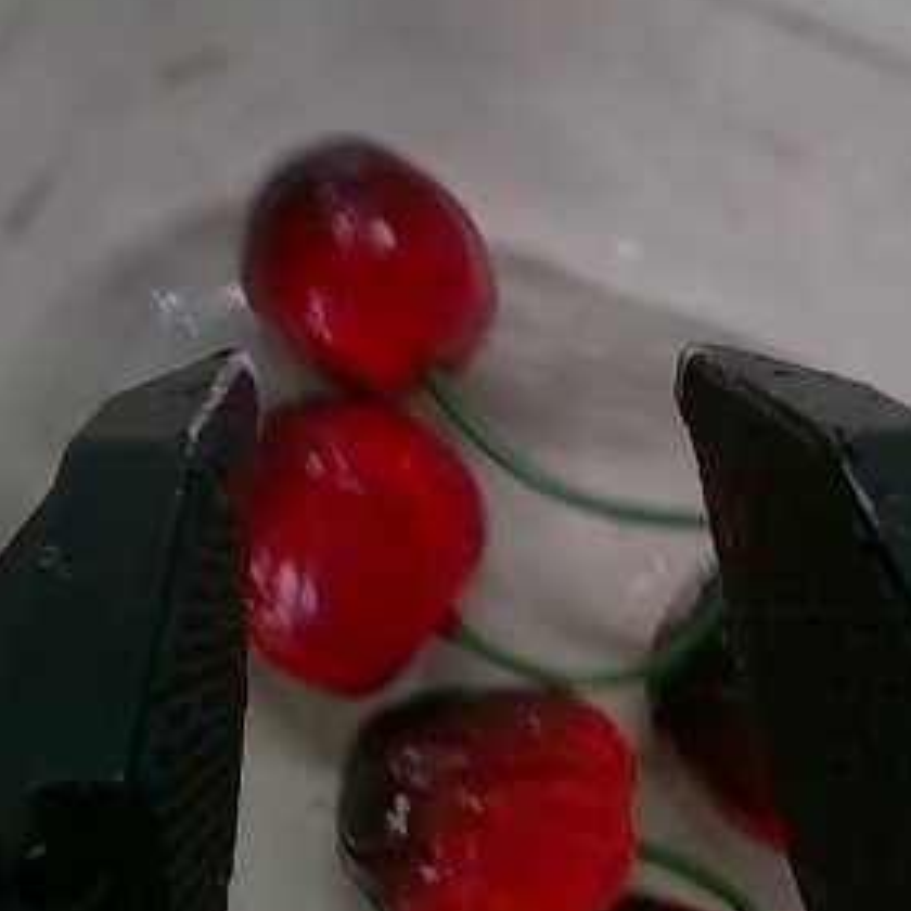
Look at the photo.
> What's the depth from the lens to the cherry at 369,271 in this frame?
Depth: 14.8 cm.
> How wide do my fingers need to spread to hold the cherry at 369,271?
3.2 cm, roughly.
